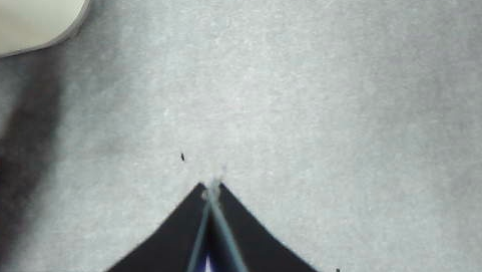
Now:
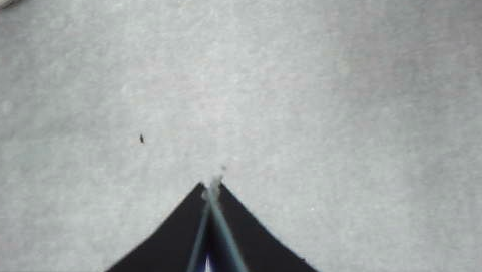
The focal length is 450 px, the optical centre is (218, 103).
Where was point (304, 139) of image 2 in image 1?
[335, 154]
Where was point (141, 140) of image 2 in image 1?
[182, 158]
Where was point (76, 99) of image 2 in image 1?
[123, 123]
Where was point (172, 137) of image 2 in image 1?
[211, 155]
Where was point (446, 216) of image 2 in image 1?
[477, 226]
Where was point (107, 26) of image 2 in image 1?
[151, 57]
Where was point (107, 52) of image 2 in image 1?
[151, 80]
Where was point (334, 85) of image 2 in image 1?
[361, 104]
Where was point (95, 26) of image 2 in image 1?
[141, 57]
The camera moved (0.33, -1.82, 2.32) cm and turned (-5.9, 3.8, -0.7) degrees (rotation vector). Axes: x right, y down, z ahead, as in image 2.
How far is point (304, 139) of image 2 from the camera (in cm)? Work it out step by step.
Same point in image 1: (335, 154)
Lens distortion: small
Corrected for the turn = (335, 154) rotated by (5.9, -3.8, 0.7) degrees = (303, 108)
Shift in y = 108 - 139 = -31 px
Pixels from centre = 108 - 103 = 5 px
Depth = (focal length · move down - pixels from centre · move ahead) / shift = (450 · (-1.82) - 5 · 2.32) / (-31) = (-819 - 11.6) / (-31) = -830.6 / (-31) = 26.8 cm
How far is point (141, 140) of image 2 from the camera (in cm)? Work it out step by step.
Same point in image 1: (182, 158)
Lens distortion: small
Corrected for the turn = (182, 158) rotated by (5.9, -3.8, 0.7) degrees = (152, 111)
Shift in y = 111 - 140 = -29 px
Pixels from centre = 111 - 103 = 8 px
Depth = (focal length · move down - pixels from centre · move ahead) / shift = (450 · (-1.82) - 8 · 2.32) / (-29) = (-819 - 18.56) / (-29) = -837.56 / (-29) = 28.9 cm
